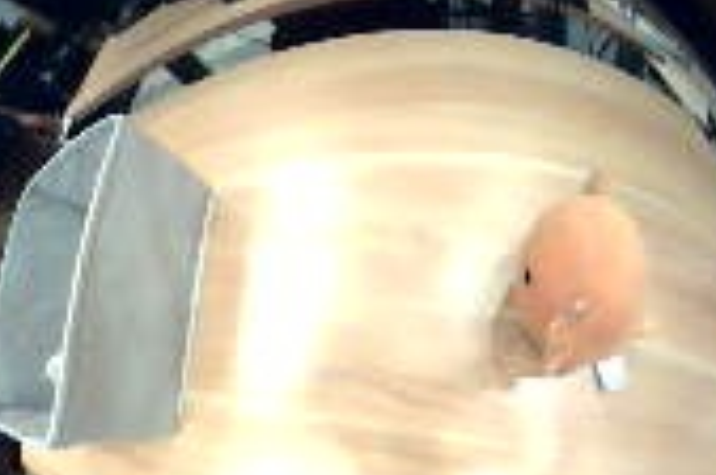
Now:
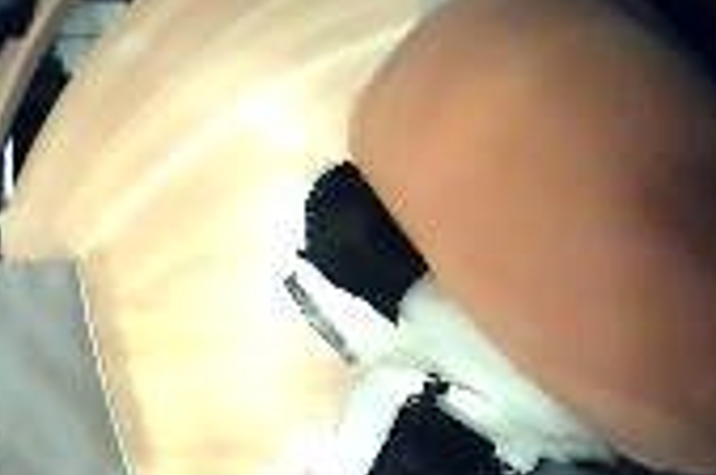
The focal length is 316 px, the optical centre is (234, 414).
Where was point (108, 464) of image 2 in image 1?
[171, 373]
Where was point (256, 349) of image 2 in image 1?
[405, 293]
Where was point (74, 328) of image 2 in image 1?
[193, 235]
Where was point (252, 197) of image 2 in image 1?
[430, 203]
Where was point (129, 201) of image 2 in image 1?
[307, 164]
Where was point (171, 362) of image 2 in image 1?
[307, 288]
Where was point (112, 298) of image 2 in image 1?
[243, 230]
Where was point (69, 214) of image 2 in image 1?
[223, 148]
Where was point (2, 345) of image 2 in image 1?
[140, 205]
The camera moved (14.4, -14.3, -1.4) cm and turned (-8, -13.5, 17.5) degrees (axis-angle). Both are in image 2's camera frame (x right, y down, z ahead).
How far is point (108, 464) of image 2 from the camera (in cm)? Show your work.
Match in image 1: (171, 373)
Lens distortion: small
Without the rotation = (171, 373) rotated by (8, 13.5, -17.5) degrees = (229, 339)
Parallax in y = 339 - 464 = -125 px
Pixels from centre = 339 - 414 = -75 px
Depth = (focal length * move down - pixels from centre * move ahead) / parallax = (316 * (-14.3) - (-75) * (-1.4)) / (-125) = (-4518.8 - 105) / (-125) = -4623.8 / (-125) = 37.0 cm
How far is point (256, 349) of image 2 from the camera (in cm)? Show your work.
Match in image 1: (405, 293)
Lens distortion: too large to triangulate
Depth by eye ≈ 20.4 cm
